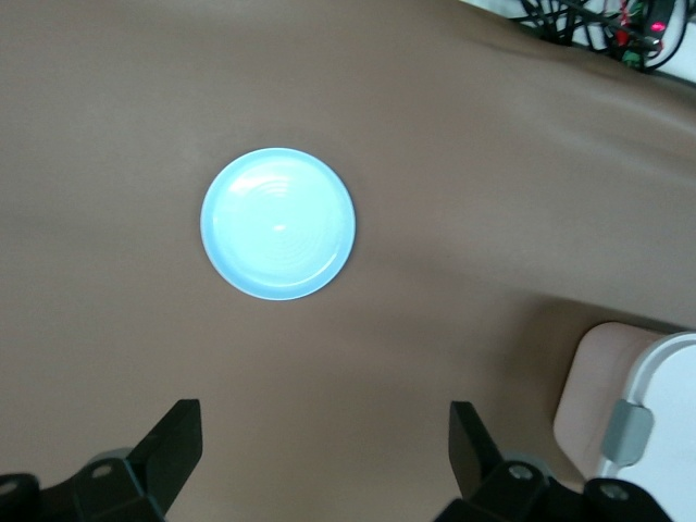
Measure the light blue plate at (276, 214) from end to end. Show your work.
Actual size: about 18.7 cm
Edge pixels: (201, 224), (355, 224)
Size in the image = 355 - 201 = 154 px
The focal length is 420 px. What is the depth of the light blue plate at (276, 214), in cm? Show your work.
Distance from the camera = focal length * actual size / size in the image = 420 * 18.7 / 154 = 51.0 cm
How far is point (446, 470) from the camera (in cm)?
59.3
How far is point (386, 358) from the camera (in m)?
0.565
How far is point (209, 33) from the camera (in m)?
0.498
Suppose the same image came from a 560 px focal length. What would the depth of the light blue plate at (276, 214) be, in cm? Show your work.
Distance from the camera = focal length * actual size / size in the image = 560 * 18.7 / 154 = 68.0 cm
